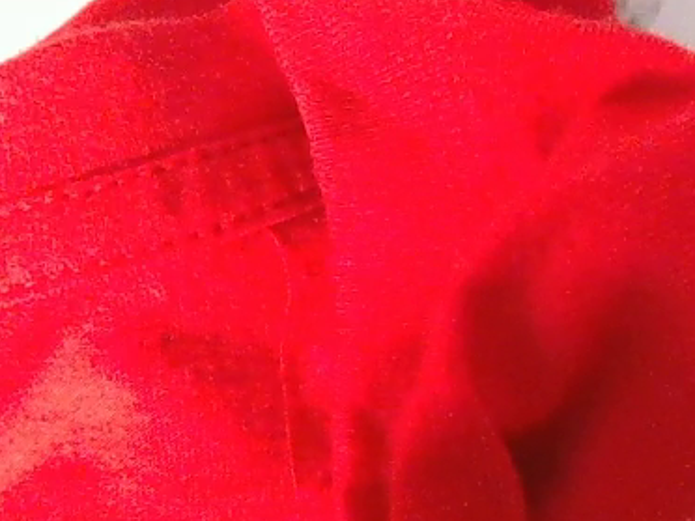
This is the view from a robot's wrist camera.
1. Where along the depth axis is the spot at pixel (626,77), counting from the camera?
about 7.0 cm
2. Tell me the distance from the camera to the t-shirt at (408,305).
about 8.3 cm
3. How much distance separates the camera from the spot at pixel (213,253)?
about 9.6 cm
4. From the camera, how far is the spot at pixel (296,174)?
about 9.2 cm
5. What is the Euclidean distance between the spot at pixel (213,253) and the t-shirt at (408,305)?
about 2.8 cm
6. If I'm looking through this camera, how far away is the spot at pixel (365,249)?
about 8.4 cm
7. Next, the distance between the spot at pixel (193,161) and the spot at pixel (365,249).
about 2.6 cm
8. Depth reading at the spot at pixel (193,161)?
about 9.5 cm
